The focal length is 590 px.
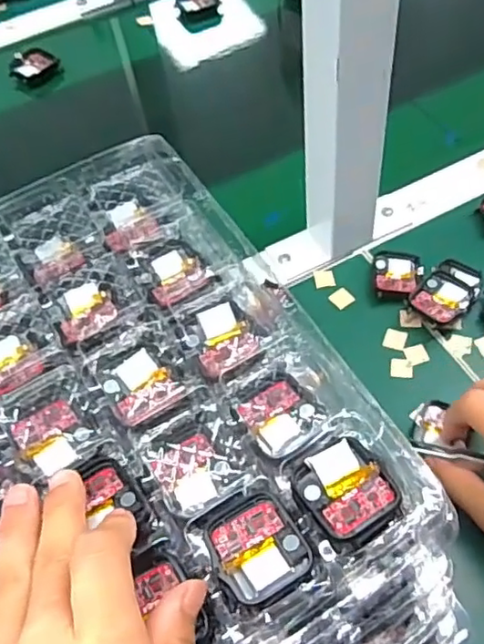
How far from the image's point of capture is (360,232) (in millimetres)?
480

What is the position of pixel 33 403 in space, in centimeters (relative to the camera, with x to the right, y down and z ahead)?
(-10.3, 4.3, 30.0)

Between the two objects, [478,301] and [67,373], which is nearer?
[67,373]

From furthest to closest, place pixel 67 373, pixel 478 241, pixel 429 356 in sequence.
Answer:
pixel 478 241
pixel 429 356
pixel 67 373

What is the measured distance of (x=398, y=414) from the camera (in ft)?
1.282

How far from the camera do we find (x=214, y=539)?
241 millimetres

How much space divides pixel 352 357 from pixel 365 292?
0.190ft

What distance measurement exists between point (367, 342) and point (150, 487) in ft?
0.736

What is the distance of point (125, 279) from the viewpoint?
0.340 m

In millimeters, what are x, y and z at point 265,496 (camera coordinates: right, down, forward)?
(11, 78, 250)

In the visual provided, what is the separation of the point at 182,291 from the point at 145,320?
26 millimetres

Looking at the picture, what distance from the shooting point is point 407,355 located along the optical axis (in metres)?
0.425

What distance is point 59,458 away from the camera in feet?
0.933

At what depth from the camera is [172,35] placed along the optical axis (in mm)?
750

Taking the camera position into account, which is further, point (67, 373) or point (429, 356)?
point (429, 356)

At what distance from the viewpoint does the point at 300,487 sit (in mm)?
250

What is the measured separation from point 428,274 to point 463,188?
4.14 inches

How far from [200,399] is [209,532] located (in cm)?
7.0

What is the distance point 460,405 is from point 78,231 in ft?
0.807

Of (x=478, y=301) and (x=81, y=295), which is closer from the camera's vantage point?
(x=81, y=295)

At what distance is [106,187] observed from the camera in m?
0.375

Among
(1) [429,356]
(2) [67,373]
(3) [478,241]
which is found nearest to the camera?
(2) [67,373]

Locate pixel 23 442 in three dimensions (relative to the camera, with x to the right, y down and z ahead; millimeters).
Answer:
(-105, 61, 288)
